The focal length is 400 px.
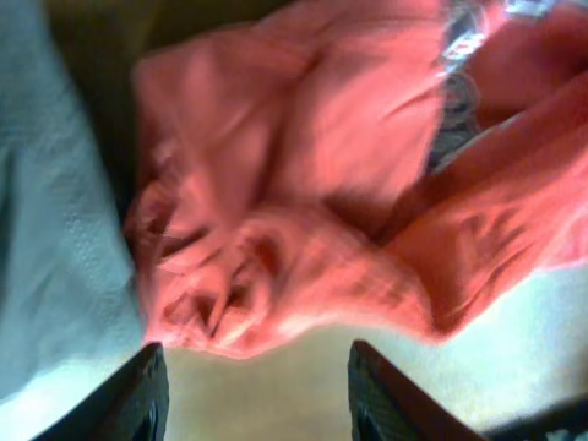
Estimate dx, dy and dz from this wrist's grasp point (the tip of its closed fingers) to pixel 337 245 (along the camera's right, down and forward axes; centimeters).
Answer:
(2.3, -2.5, 4.3)

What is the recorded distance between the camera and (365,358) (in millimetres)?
84

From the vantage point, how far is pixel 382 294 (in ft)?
0.47

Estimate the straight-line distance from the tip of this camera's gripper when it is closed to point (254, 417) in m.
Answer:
0.25

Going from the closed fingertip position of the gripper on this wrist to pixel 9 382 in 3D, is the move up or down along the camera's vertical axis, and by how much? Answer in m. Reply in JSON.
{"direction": "down", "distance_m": 0.033}

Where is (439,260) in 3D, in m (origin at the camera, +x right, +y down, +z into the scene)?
(0.053, 0.015, 0.150)

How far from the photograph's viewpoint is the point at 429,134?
13.9cm

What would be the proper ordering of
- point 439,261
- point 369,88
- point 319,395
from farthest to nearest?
point 319,395
point 439,261
point 369,88

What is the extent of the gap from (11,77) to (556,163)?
0.610 ft

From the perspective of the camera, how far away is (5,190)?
0.12 metres

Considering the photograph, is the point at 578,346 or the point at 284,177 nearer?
the point at 284,177

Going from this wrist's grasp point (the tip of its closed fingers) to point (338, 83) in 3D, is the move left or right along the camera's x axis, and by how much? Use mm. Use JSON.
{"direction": "right", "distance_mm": 22}

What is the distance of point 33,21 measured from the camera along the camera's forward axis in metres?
0.12

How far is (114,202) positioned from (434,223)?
0.407 feet

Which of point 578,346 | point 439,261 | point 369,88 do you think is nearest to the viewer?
point 369,88

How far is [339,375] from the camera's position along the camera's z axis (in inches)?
12.20

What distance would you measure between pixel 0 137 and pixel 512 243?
0.18 meters

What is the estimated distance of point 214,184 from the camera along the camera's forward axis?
0.14m

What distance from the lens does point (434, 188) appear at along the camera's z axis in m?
0.16

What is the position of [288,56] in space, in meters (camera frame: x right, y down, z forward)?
(-0.002, -0.053, 0.129)

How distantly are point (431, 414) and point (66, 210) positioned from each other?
0.13 m

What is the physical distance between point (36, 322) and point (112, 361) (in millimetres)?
102

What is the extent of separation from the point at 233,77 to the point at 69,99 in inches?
2.24

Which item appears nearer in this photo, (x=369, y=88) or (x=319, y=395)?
(x=369, y=88)

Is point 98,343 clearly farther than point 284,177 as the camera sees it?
Yes

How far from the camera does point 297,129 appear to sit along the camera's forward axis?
5.12 inches

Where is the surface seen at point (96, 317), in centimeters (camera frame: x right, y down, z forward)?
(-8.2, 4.0, 15.7)
